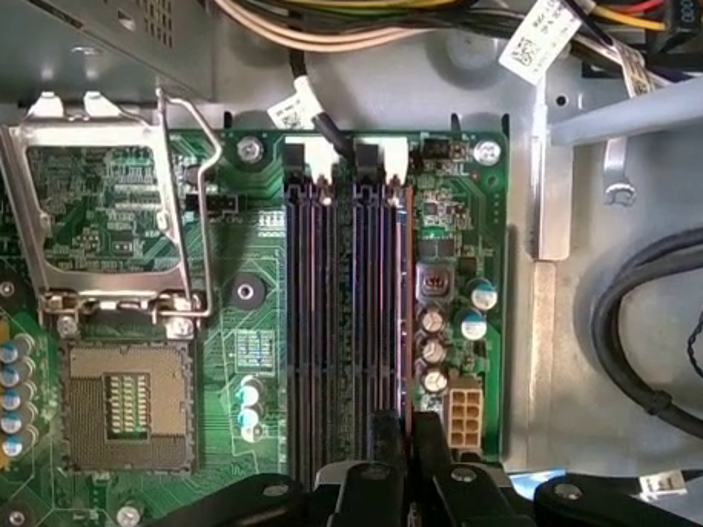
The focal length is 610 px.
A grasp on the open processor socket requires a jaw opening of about 39 millimeters.
